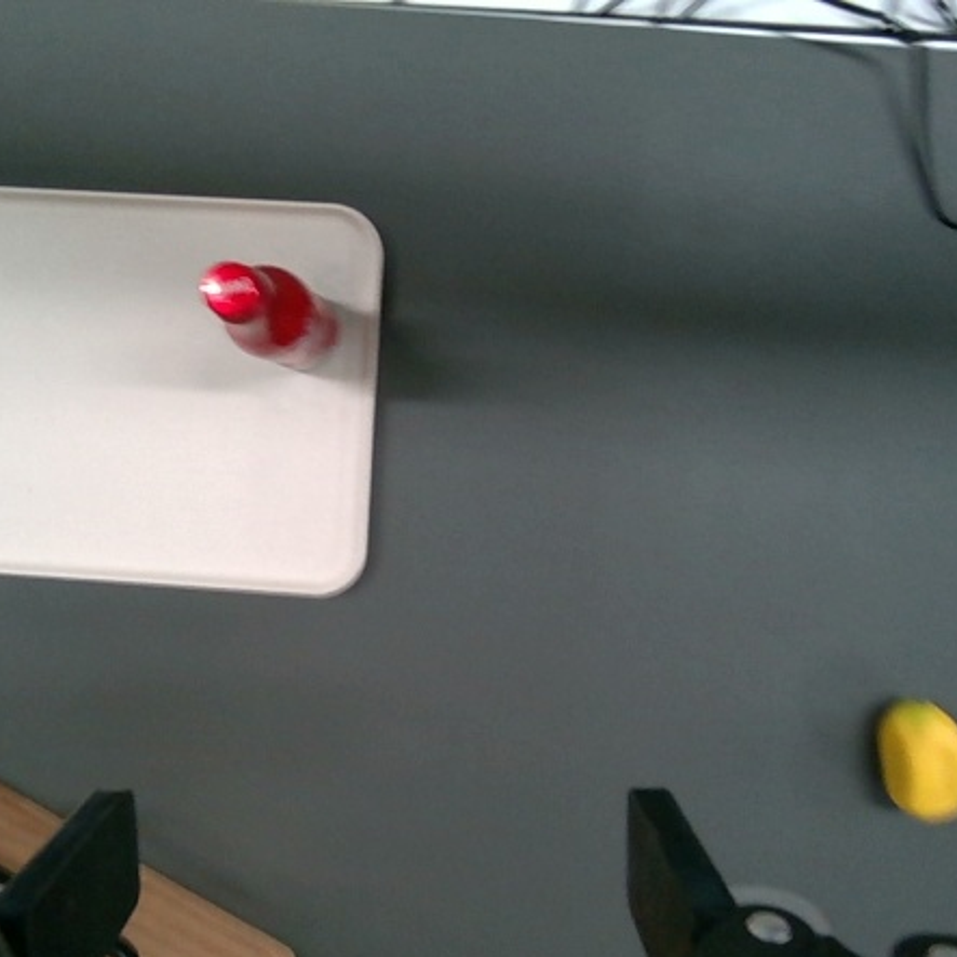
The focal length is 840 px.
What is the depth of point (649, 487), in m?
0.58
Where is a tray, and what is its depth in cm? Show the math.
Position in the image: (52, 415)
Opposite edges: (89, 577), (109, 195)
Size in pixels = √((109 − 89)² + (577 − 195)²) = 383 px
Actual size ≈ 26.5 cm
Distance from the camera = focal length × actual size / size in pixels = 840 × 26.5 / 383 = 58.1 cm
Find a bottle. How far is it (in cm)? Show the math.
Position in the image: (277, 322)
Opposite edges: (238, 346), (297, 277)
Size in pixels = √((297 − 238)² + (346 − 277)²) = 91 px
Actual size ≈ 4.9 cm
Distance from the camera = focal length × actual size / size in pixels = 840 × 4.9 / 91 = 45.2 cm
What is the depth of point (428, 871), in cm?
61.1
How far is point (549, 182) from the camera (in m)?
0.56
